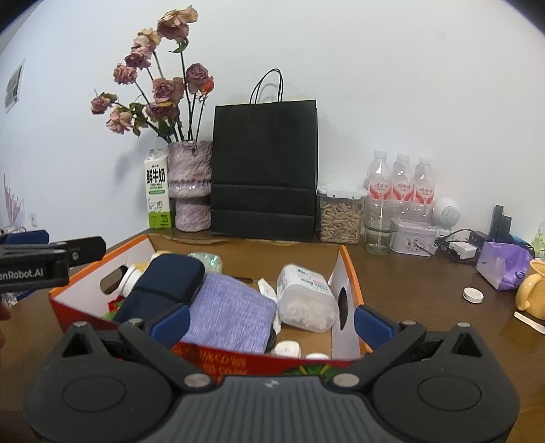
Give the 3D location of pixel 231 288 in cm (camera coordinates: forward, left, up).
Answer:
(28.0, 4.7, -4.8)

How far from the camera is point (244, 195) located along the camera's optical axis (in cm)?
59.0

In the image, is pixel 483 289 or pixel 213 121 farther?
pixel 213 121

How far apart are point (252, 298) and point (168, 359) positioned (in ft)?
0.699

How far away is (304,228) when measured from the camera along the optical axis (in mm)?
576

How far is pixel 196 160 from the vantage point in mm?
587

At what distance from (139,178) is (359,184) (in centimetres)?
70.8

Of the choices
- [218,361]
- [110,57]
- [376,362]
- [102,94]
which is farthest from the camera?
[110,57]

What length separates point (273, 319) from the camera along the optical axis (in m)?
0.261

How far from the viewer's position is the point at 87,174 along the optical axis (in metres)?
0.824

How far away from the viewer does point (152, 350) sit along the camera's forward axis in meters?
0.067

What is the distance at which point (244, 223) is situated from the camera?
1.992 feet

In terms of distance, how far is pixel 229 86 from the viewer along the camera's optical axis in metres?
0.606

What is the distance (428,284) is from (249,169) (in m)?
0.451

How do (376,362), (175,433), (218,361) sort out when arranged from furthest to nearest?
(218,361), (376,362), (175,433)

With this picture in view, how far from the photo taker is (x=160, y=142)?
708 mm

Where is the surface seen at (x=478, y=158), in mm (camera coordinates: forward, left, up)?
(508, -582, 247)

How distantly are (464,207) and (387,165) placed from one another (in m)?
0.273

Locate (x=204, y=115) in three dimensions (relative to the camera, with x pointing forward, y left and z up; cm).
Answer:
(64.7, 20.0, 37.9)

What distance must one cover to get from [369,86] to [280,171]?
0.340m

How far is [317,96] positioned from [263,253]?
0.460 meters

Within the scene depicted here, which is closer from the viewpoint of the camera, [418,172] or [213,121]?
[418,172]

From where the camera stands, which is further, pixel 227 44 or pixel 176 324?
pixel 227 44
